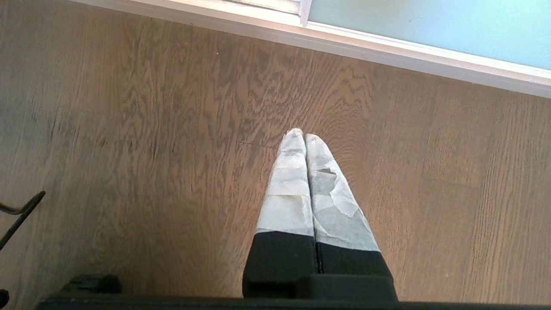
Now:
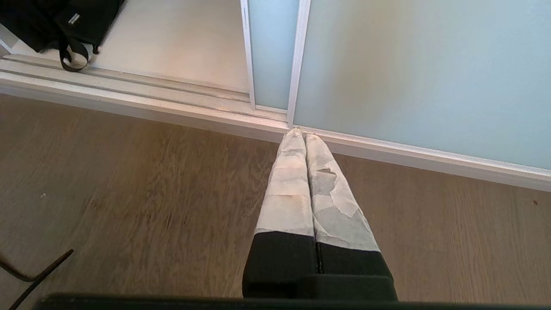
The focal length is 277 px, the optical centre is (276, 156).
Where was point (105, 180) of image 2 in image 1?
[67, 98]
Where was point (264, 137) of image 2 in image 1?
[267, 35]
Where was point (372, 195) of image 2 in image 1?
[403, 118]
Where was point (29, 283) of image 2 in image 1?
[15, 216]
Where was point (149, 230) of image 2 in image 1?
[132, 159]
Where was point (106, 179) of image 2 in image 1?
[69, 96]
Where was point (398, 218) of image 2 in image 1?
[431, 147]
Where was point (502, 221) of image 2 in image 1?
out of view
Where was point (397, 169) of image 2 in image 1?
[442, 84]
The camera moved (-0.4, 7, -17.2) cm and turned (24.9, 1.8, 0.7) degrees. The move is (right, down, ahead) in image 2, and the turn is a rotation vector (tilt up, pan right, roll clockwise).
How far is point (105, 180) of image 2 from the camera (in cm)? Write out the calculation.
Same point in image 1: (67, 98)
Lens distortion: small
Without the rotation = (67, 98) rotated by (-24.9, -1.8, -0.7) degrees = (52, 223)
Shift in x = 52 - 105 = -53 px
Pixels from centre = 52 - 276 = -224 px
Depth = (focal length * move right - pixels from centre * move ahead) / shift = (277 * (-0.4) - (-224) * (-17.2)) / (-53) = (-110.8 - 3852.8) / (-53) = -3963.6 / (-53) = 74.8 cm
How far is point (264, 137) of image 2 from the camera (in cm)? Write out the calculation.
Same point in image 1: (267, 35)
Lens distortion: small
Without the rotation = (267, 35) rotated by (-24.9, -1.8, -0.7) degrees = (259, 162)
Shift in y = 162 - 137 = 25 px
Pixels from centre = 162 - 156 = 6 px
Depth = (focal length * move down - pixels from centre * move ahead) / shift = (277 * 7 - 6 * (-17.2)) / 25 = (1939 - (-103.2)) / 25 = 2042.2 / 25 = 81.7 cm
